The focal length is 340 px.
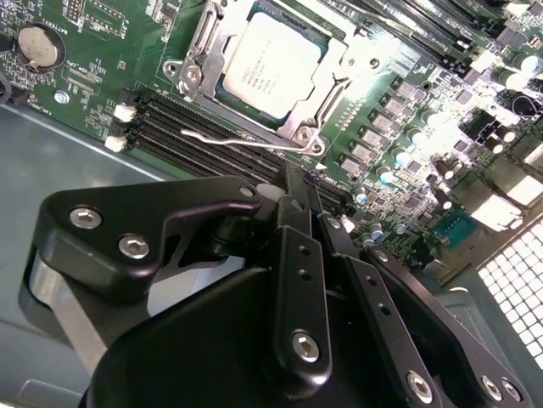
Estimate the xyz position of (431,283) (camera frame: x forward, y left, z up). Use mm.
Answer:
(222, -107, -54)

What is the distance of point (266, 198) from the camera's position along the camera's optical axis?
0.403ft

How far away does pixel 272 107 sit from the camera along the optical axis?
18.4 centimetres

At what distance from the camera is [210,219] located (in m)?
0.102

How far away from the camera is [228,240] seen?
107mm

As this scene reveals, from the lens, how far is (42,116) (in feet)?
0.659

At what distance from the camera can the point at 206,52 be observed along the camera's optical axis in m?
0.172

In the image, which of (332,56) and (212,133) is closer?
(332,56)

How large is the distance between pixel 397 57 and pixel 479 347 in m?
0.142

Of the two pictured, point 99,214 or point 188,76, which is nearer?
point 99,214

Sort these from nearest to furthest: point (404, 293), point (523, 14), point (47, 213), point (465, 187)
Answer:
point (47, 213) < point (404, 293) < point (523, 14) < point (465, 187)

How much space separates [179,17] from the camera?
0.557 feet

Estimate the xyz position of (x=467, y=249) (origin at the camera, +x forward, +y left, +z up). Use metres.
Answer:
(0.213, -0.126, -0.030)

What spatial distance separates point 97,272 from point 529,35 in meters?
0.215

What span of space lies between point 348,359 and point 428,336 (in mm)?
36

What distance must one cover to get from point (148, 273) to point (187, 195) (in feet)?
0.101

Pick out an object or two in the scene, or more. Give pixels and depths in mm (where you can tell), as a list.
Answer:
- silver-topped square cpu [271, 67]: 172 mm
- shiny metal cpu cover [338, 83]: 177 mm
- thin wire lever [247, 143]

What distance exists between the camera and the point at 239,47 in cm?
16.8
